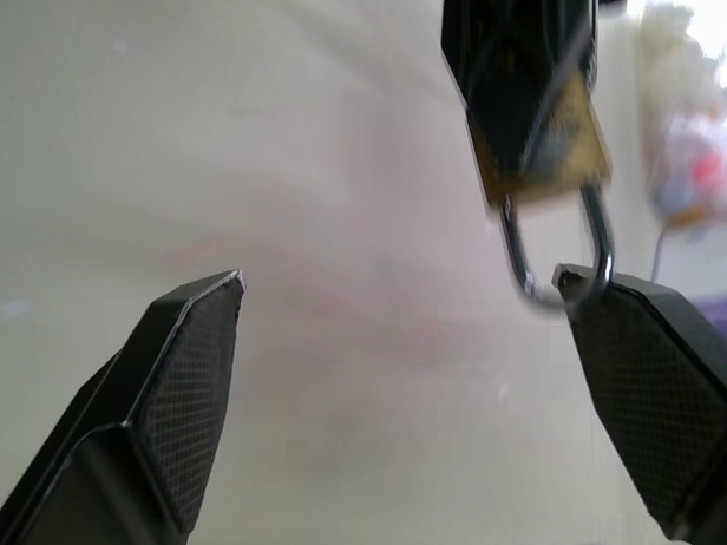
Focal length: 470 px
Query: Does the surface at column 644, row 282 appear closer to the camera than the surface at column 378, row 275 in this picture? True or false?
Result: true
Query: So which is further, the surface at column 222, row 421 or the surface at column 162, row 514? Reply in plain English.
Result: The surface at column 222, row 421 sits farther back.
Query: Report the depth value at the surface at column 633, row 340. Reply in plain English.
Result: I'd say 7.4 cm.
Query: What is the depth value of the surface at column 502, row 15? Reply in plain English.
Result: About 9.3 cm from the camera.
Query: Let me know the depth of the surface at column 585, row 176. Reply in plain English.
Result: It's 9.4 cm away.
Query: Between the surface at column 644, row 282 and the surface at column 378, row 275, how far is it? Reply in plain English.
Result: 12.8 cm
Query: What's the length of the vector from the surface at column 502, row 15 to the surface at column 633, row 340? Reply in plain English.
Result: I'd say 6.7 cm.
